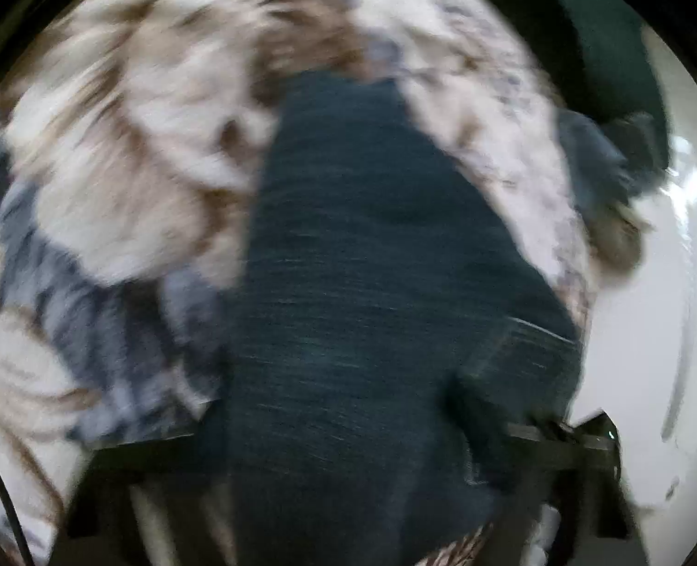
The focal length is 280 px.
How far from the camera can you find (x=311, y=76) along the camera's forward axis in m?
0.118

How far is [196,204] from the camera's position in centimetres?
9.5

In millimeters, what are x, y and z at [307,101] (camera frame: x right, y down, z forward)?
(-20, -88, 115)

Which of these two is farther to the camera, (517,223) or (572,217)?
(572,217)

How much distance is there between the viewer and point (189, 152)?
92 millimetres

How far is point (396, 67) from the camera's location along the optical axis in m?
0.153

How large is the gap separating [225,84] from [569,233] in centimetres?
53.3

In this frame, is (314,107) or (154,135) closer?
(154,135)

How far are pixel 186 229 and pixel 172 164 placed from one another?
0.028 meters

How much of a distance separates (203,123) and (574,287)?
1.884ft

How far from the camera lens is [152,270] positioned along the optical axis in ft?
0.283

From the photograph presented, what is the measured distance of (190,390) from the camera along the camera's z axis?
9.2 cm

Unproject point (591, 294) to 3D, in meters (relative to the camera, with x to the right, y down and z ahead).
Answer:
(0.621, 0.021, 0.521)

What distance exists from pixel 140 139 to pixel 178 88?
0.096ft

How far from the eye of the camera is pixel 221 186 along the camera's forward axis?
0.100m

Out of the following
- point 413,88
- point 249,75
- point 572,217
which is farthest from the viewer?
point 572,217

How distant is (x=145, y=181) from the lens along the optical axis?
8.3 cm

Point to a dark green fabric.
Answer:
(613, 51)

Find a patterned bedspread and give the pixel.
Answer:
(128, 176)
